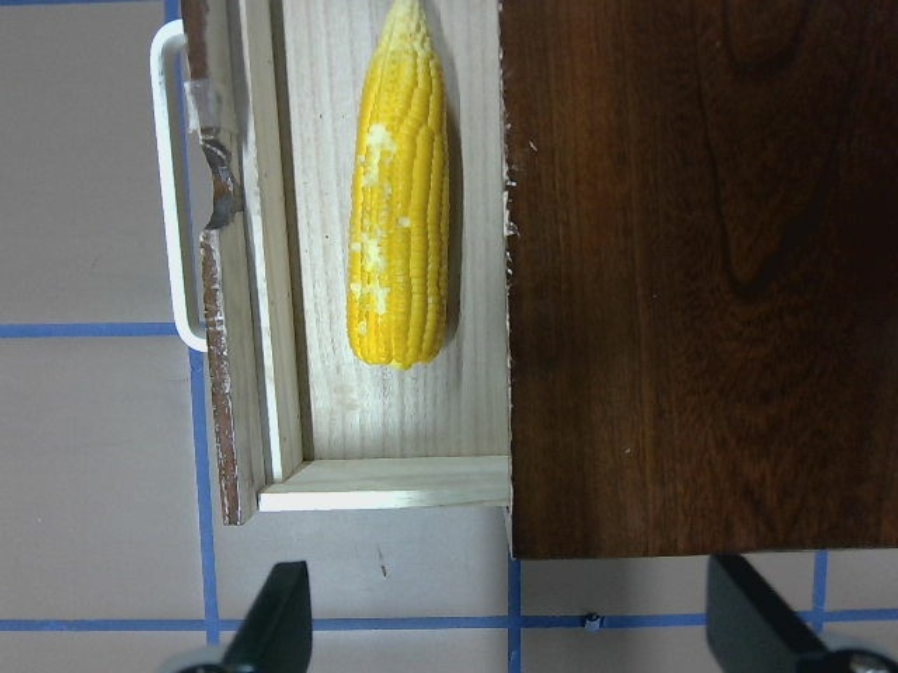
Q1. How far are the pincers' tips from the handle?
A1. about 30.3 centimeters

